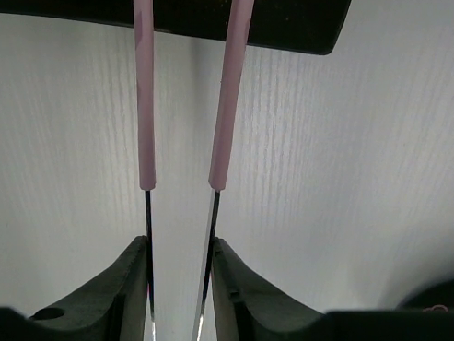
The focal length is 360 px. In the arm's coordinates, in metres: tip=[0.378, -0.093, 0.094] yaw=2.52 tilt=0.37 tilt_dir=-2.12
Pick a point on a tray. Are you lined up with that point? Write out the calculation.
Tray: at (296, 15)
Going straight down, the gripper lands at: (188, 165)
Error right in the picture ~ 0.048 m
Error up in the picture ~ 0.085 m
Picture right, in the arm's axes = (cos(yaw), sin(yaw)) = (cos(2.52), sin(2.52)) = (-0.813, 0.582)
Picture up, in the arm's axes = (-sin(yaw), cos(yaw)) = (-0.582, -0.813)
Move = error right * picture right + error up * picture up = 0.048 * (-0.813, 0.582) + 0.085 * (-0.582, -0.813) = (-0.088, -0.041) m
New position = tip + move = (0.378, -0.093) + (-0.088, -0.041) = (0.290, -0.134) m
Distance to move = sqrt((-0.088)**2 + (-0.041)**2) = 0.097 m
Lined up (within 0.02 m)? 0.097 >= 0.02, so no
